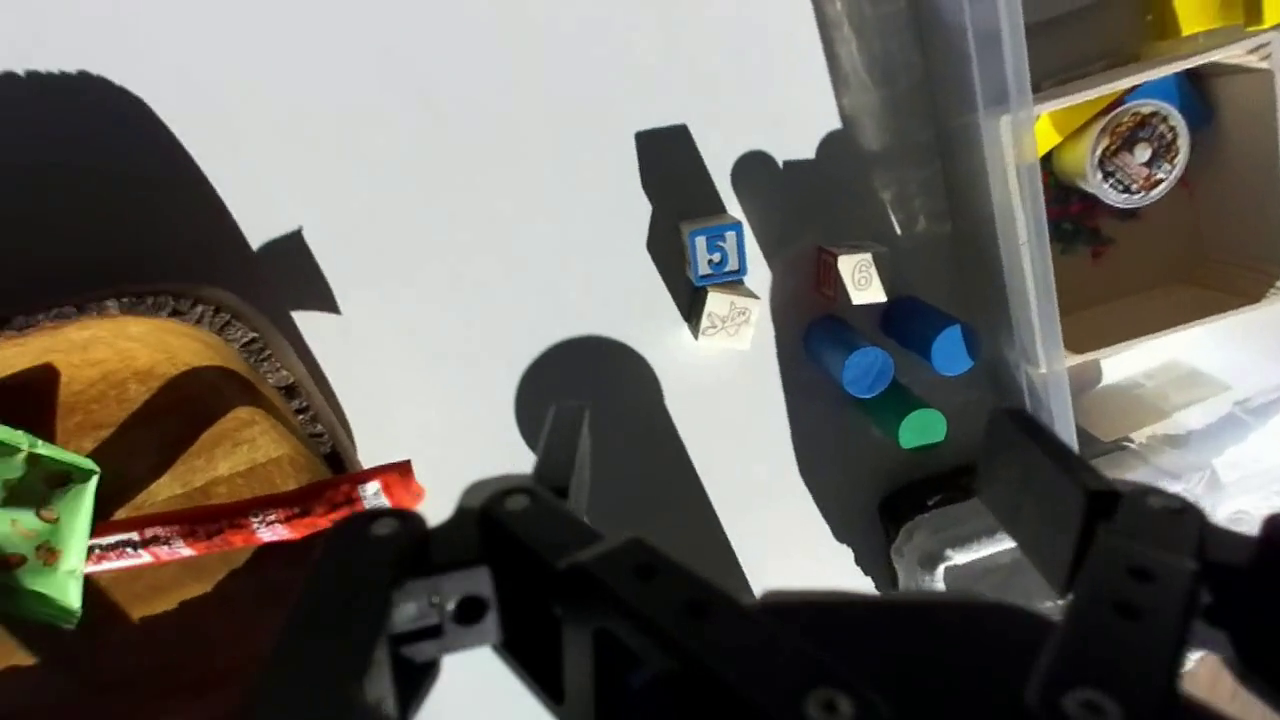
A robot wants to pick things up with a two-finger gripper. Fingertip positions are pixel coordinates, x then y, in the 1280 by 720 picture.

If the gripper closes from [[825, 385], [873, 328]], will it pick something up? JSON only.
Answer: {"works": true}

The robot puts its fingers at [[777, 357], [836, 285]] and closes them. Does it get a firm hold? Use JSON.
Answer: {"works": false, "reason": "misses"}

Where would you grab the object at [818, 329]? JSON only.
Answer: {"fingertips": [[813, 387], [874, 319]]}

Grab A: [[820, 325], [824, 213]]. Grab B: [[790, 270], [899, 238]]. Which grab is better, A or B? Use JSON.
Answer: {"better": "B", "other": "blocked"}

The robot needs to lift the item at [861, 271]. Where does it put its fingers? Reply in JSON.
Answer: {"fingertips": [[799, 258], [893, 261]]}

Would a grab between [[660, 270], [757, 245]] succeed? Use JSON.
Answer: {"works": true}

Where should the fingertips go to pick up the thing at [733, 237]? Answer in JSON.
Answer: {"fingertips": [[662, 252], [753, 238]]}

